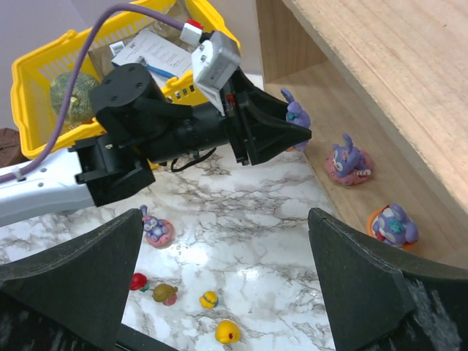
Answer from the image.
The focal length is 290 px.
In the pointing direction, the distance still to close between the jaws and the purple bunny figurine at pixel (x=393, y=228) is 2.6 inches.
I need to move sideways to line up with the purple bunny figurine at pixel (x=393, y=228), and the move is 6.6 inches right.
